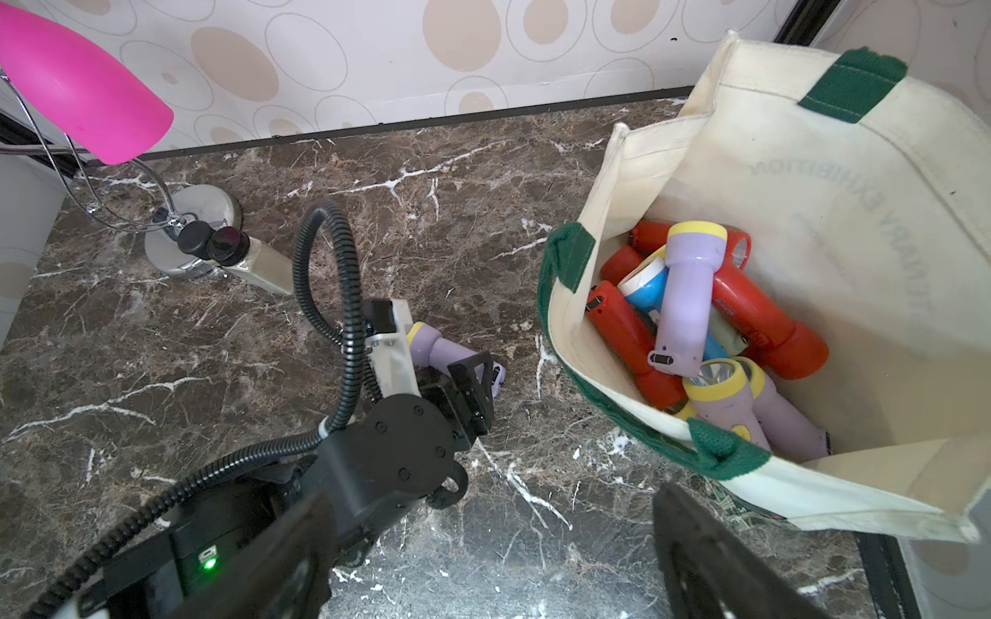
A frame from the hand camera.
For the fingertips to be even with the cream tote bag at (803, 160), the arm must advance 9.2 in.
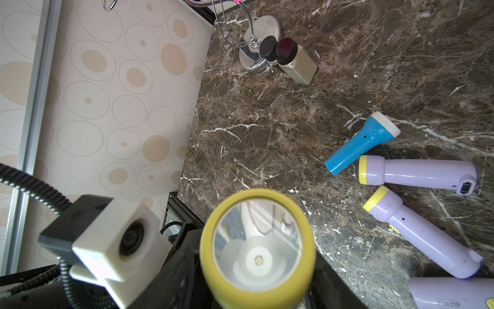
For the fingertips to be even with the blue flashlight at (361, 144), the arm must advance 7.9 in.
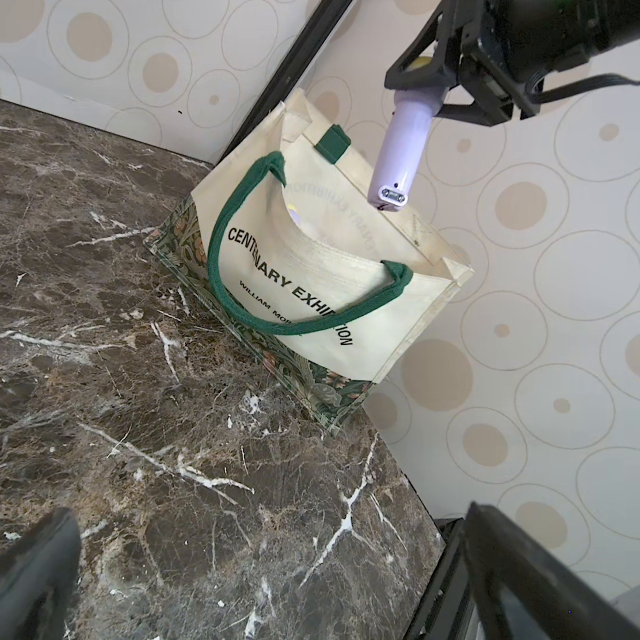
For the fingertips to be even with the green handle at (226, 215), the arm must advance 11.6 in.
